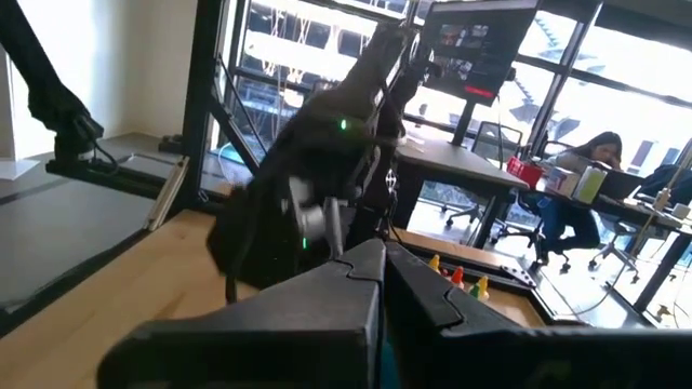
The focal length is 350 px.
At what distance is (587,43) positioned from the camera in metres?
3.117

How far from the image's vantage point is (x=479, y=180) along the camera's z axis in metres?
1.097

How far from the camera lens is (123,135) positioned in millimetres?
3528

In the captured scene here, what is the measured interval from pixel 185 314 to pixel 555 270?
11.509 feet

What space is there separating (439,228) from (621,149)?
5.088ft

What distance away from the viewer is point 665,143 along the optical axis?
326.7 cm

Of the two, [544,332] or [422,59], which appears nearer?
[544,332]

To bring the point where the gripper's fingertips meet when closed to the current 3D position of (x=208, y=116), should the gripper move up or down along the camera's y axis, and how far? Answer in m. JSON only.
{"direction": "up", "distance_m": 0.170}

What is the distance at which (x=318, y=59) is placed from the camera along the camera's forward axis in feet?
10.760

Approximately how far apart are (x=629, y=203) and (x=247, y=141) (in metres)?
2.632

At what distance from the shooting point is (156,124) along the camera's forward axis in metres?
3.547

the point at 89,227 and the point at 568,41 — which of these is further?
the point at 568,41

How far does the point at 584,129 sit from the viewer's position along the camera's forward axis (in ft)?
10.935

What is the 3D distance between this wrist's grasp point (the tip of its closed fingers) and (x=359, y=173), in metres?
0.186

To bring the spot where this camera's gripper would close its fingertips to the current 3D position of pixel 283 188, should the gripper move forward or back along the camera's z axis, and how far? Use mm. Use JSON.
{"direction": "forward", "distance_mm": 127}

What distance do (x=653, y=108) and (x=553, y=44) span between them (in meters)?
1.125

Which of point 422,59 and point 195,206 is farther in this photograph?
point 195,206

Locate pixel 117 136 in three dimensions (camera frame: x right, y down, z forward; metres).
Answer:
(-2.336, -0.593, 3.452)

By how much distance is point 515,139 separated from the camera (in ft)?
11.149

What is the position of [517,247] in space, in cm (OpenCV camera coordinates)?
(158.8, 49.7, 336.6)

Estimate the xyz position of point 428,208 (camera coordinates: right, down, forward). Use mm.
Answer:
(792, 121, 3646)

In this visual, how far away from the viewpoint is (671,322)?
272.6 cm

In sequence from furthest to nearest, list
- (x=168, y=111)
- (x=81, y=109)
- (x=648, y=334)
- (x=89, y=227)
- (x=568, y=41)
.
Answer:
(x=168, y=111) → (x=568, y=41) → (x=81, y=109) → (x=89, y=227) → (x=648, y=334)

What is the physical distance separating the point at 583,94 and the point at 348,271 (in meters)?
3.965

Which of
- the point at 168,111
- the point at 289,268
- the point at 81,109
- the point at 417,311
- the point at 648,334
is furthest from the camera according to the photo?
the point at 168,111

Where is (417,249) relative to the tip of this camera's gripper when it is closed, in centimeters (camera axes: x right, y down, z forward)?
(13.3, 9.7, 66.0)

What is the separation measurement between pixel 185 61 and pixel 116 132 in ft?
3.281
